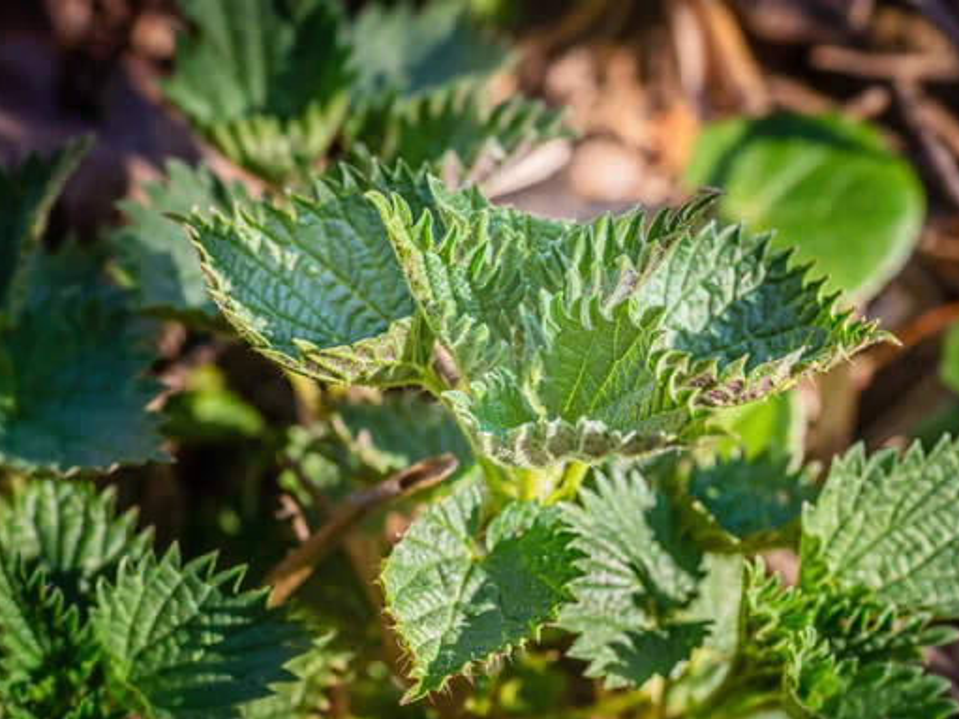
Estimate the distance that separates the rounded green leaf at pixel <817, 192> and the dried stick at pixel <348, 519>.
Roughly 6.0 inches.

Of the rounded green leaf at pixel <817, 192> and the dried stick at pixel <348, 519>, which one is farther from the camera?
The rounded green leaf.

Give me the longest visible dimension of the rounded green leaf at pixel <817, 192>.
Roughly 1.8 inches.

